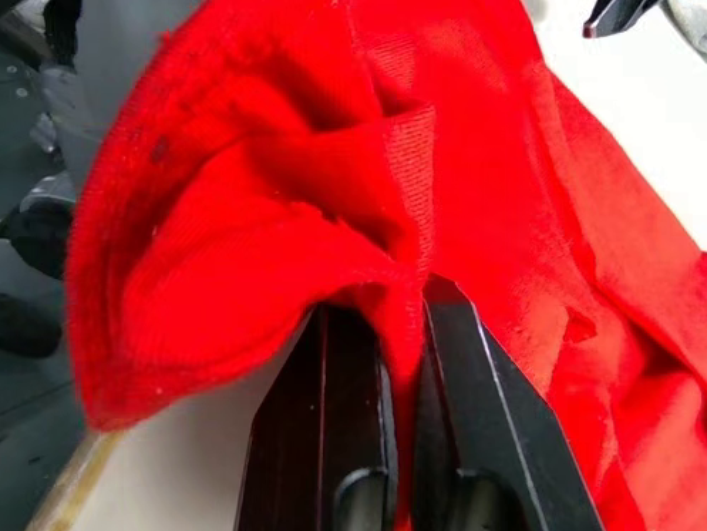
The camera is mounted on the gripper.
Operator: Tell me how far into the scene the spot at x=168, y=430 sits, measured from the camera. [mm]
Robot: 85 millimeters
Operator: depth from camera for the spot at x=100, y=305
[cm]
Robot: 6.6 centimeters
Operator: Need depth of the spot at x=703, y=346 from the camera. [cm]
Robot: 18.1 centimeters
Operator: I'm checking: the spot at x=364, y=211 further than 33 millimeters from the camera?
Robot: yes
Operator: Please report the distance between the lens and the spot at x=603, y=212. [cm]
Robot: 18.1 centimeters
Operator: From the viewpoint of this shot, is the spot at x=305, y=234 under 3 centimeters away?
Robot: no
